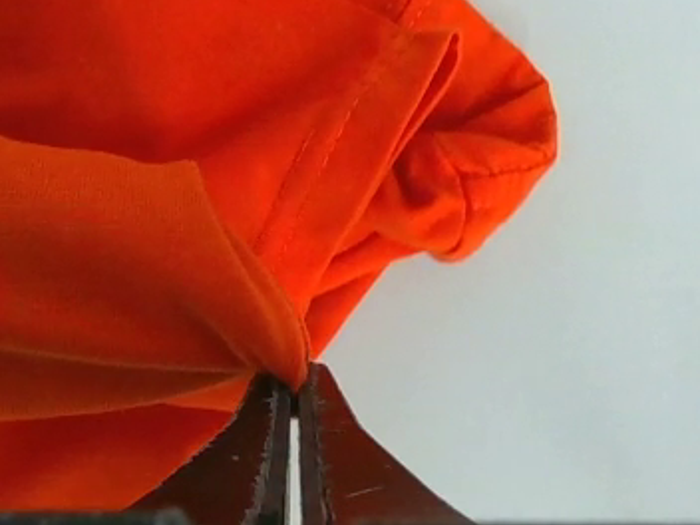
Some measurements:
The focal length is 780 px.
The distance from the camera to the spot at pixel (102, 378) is 15.9cm.
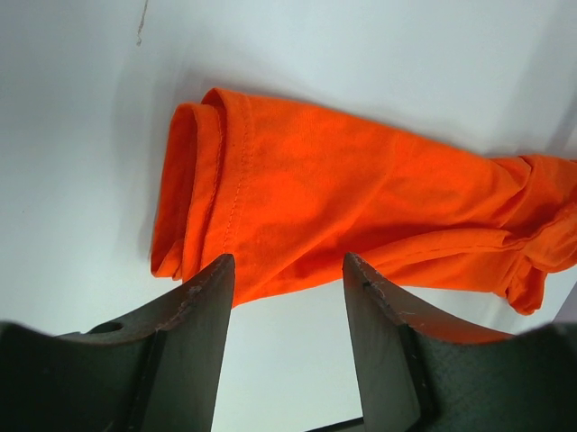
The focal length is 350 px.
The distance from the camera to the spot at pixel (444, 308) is 43.6cm.
